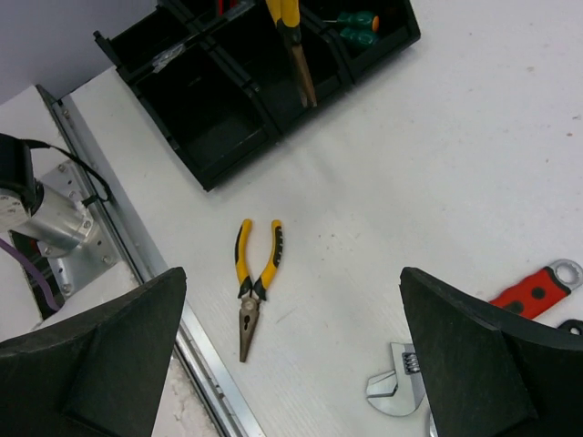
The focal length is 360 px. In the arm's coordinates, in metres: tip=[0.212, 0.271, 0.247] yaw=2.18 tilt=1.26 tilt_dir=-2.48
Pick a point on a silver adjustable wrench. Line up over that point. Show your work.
Silver adjustable wrench: pixel (393, 387)
Going straight down, the gripper lands at: (334, 339)
Gap right in the image ≈ 0.057 m
Gap up in the image ≈ -0.048 m
Image right, in the arm's axes = (cos(yaw), sin(yaw)) = (cos(2.18), sin(2.18)) = (-0.572, 0.820)
Image up, in the arm's axes = (-sin(yaw), cos(yaw)) = (-0.820, -0.572)
Move = gap right × image right + gap up × image up = 0.057 × (-0.572, 0.820) + (-0.048) × (-0.820, -0.572) = (0.007, 0.074) m
Goal = tip + move = (0.212, 0.271) + (0.007, 0.074) = (0.219, 0.345) m
Distance to move = √(0.007² + 0.074²) = 0.074 m
Lined up already (within 0.02 m)? 0.074 ≥ 0.02, so no
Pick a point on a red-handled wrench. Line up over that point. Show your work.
Red-handled wrench: pixel (533, 291)
Going straight down, the gripper lands at: (334, 339)
Gap right in the image ≈ 0.202 m
Gap up in the image ≈ 0.037 m
Image right, in the arm's axes = (cos(yaw), sin(yaw)) = (cos(2.18), sin(2.18)) = (-0.572, 0.820)
Image up, in the arm's axes = (-sin(yaw), cos(yaw)) = (-0.820, -0.572)
Move = gap right × image right + gap up × image up = 0.202 × (-0.572, 0.820) + 0.037 × (-0.820, -0.572) = (-0.146, 0.144) m
Goal = tip + move = (0.212, 0.271) + (-0.146, 0.144) = (0.066, 0.415) m
Distance to move = √((-0.146)² + 0.144²) = 0.205 m
Lined up already (within 0.02 m)? 0.205 ≥ 0.02, so no
